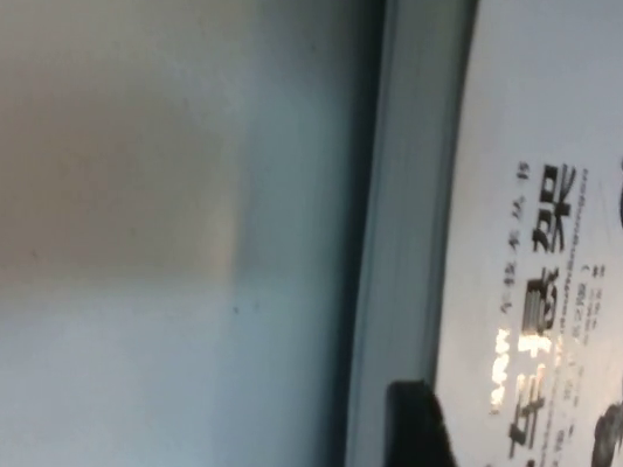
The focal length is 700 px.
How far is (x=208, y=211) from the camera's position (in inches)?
5.53

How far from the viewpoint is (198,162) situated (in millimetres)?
137

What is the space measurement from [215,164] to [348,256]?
0.163 ft

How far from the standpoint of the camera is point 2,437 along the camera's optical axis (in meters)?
0.113

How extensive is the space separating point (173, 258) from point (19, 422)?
4.0cm

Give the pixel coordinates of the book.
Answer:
(551,200)

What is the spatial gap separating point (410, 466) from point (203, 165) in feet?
0.251

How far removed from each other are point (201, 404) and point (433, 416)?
0.062m

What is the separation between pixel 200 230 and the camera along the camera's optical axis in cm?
13.9

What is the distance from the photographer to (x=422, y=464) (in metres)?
0.083

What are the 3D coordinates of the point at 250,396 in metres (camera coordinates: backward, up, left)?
(-0.155, -0.036, 0.013)

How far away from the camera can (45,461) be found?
11.9 cm

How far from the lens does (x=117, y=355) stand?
128mm

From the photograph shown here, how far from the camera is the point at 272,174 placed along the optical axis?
0.503 feet

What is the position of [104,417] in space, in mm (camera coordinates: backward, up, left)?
(-127, -34, 38)
